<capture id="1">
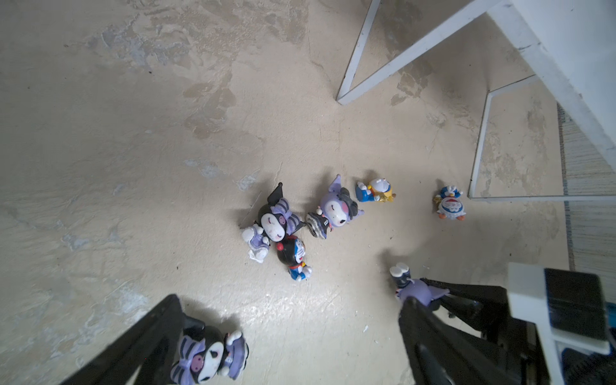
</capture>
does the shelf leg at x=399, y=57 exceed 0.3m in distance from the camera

nope

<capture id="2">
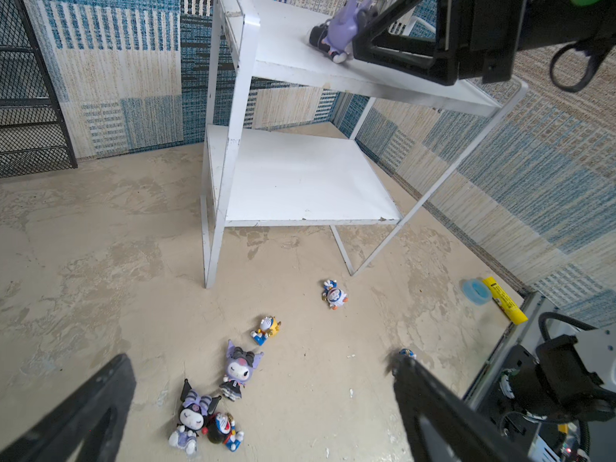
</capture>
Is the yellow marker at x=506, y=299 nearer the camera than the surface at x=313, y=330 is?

nope

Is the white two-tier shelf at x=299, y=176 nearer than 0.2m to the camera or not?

nope

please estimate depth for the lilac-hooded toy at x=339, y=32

around 0.213m

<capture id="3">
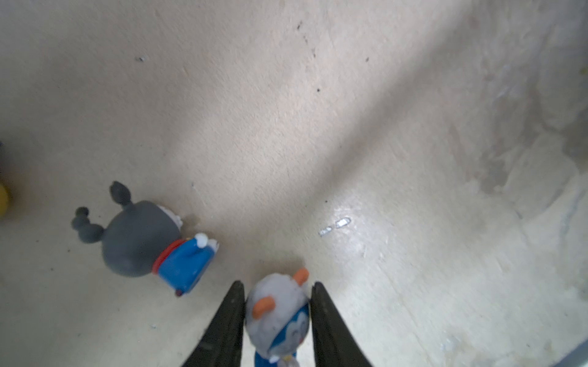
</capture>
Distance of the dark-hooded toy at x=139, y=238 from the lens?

around 0.083m

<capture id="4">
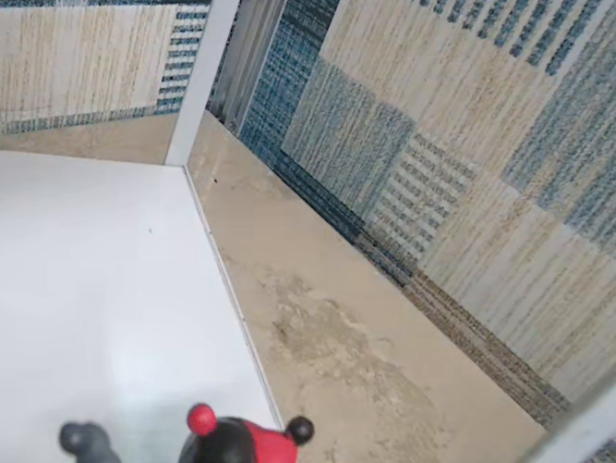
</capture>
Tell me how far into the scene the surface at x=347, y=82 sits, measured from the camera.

around 0.678m

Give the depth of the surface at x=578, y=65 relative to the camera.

around 0.545m

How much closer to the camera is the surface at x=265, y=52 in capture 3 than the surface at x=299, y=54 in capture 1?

0.167m

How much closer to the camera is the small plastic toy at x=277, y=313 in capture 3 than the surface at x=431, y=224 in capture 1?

0.246m

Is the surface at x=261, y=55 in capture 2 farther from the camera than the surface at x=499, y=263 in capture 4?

nope

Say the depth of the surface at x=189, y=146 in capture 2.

around 0.601m

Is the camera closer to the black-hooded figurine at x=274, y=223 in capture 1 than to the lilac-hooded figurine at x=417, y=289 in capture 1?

yep

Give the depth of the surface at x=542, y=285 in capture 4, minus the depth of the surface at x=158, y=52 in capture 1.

0.393m

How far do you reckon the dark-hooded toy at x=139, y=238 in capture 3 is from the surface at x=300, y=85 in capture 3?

around 0.091m

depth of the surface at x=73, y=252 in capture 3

around 0.108m

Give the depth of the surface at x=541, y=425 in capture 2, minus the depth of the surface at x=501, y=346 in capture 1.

0.297m

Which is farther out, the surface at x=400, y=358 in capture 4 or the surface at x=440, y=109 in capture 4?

the surface at x=440, y=109 in capture 4

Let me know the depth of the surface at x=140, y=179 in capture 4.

around 0.284m

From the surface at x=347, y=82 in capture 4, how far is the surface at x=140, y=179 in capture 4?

around 0.426m

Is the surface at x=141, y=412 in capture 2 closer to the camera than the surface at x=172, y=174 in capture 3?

nope

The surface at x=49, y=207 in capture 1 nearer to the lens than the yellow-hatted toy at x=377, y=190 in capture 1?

yep

